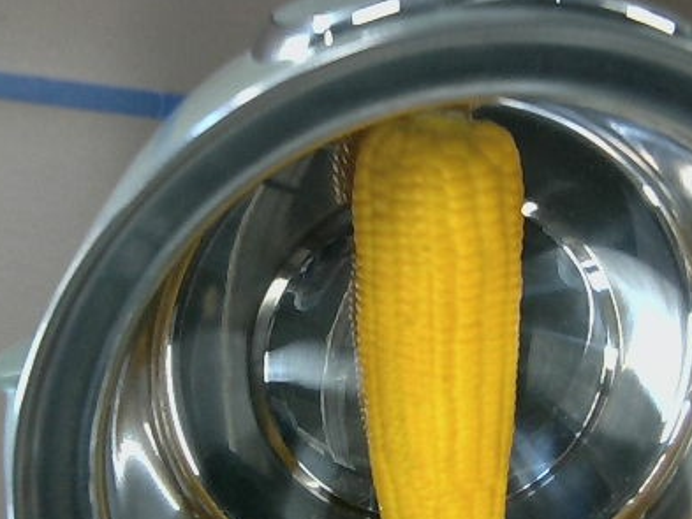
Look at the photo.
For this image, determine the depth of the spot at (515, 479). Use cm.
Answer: 30.8cm
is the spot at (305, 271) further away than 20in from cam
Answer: no
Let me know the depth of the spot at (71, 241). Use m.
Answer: 0.309m
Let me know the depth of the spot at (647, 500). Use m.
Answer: 0.296m
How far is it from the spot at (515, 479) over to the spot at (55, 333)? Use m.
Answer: 0.196m
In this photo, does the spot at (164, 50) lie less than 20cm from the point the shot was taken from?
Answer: no
